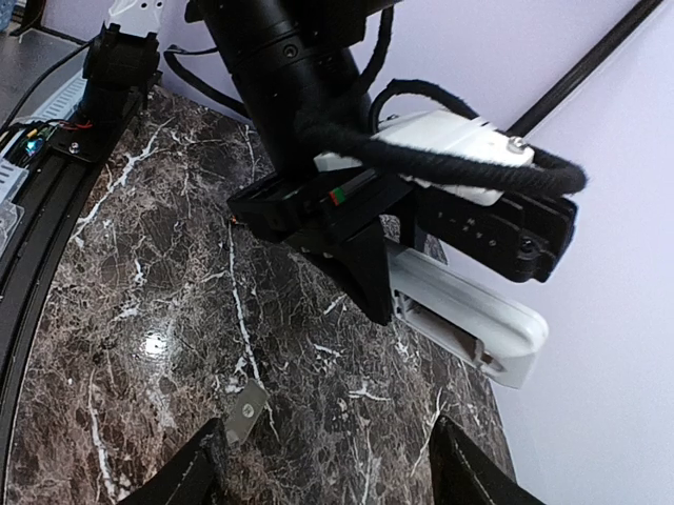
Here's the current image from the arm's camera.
measured depth of the surface at (x=379, y=413) (centimeters):
41.7
measured depth of the surface at (x=164, y=143) (centimeters):
47.1
camera-to-surface at (x=543, y=31) distance (centimeters):
57.8
the surface at (x=284, y=487) depth value (centimeters):
29.0
farther of the surface at (x=149, y=172) and the surface at (x=226, y=411):
surface at (x=149, y=172)
Euclidean the surface at (x=226, y=411)–the surface at (x=543, y=31) (centimeters):
88.5
the surface at (x=609, y=200) depth value (centimeters):
54.7
